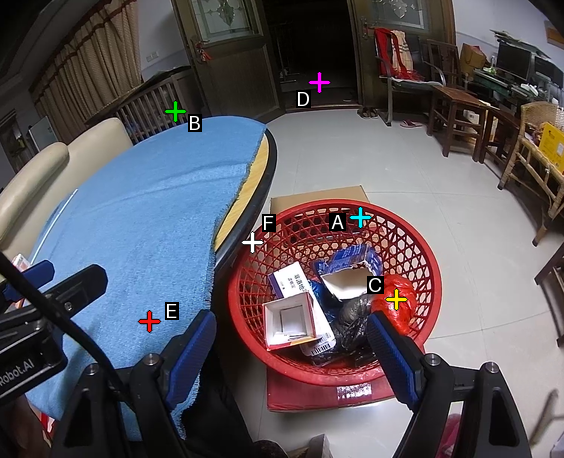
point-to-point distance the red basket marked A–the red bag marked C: 13.1 centimetres.
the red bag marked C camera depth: 21.7 centimetres.
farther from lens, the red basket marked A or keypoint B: Keypoint B.
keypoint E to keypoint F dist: 15.3 centimetres.
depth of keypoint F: 28.4 centimetres.
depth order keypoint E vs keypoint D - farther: Keypoint D.
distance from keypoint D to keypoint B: 224.3 centimetres.
